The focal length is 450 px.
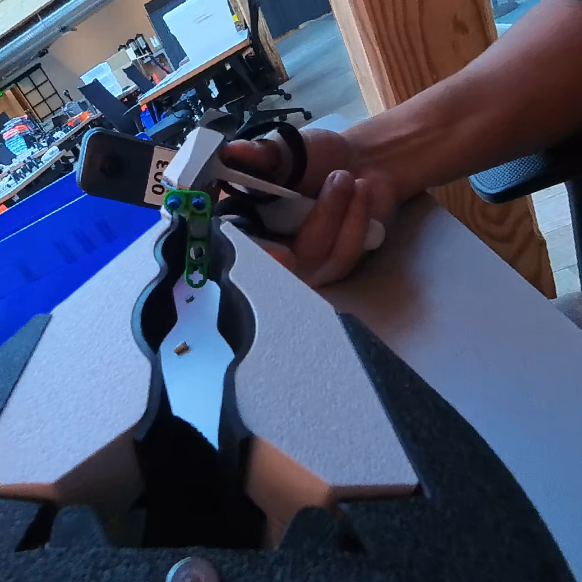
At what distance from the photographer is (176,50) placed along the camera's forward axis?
14.064 feet

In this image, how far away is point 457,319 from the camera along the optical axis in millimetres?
241

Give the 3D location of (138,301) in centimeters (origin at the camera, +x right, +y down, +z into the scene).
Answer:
(-3.4, 0.2, 9.4)

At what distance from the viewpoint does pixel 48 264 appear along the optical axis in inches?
15.79

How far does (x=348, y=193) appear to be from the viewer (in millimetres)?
260

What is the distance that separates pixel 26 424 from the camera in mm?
66

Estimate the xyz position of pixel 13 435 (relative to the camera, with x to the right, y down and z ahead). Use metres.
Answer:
(-0.044, 0.023, 0.064)

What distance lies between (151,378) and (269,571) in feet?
0.122

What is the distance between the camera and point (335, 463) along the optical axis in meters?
0.071

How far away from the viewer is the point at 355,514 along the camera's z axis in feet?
0.213

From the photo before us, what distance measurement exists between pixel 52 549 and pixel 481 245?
0.270 metres

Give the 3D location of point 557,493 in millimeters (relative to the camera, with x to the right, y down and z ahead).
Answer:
(80, 64, 166)

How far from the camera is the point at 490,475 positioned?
74 millimetres

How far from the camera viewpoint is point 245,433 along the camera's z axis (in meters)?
0.072
